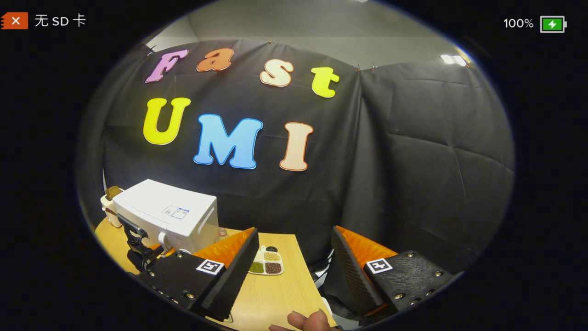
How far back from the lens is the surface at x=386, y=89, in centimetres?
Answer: About 63.1 cm from the camera.
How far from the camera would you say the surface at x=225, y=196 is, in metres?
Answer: Its depth is about 0.685 m.
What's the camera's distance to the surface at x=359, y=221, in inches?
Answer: It's 25.9 in away.
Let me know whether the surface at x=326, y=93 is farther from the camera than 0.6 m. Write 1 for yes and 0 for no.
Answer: 1
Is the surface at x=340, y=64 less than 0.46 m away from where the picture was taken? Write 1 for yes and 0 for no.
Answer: 0
